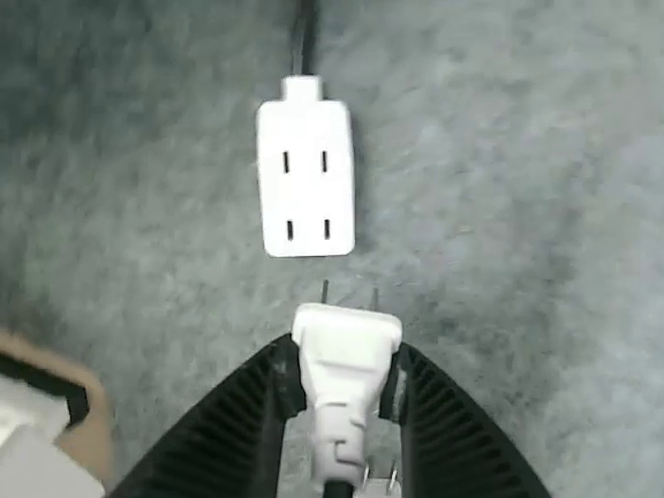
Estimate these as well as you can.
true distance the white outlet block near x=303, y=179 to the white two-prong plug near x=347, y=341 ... 0.07 m
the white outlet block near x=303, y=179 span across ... 0.03 m
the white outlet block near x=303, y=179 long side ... 0.06 m
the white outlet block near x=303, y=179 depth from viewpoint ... 0.17 m
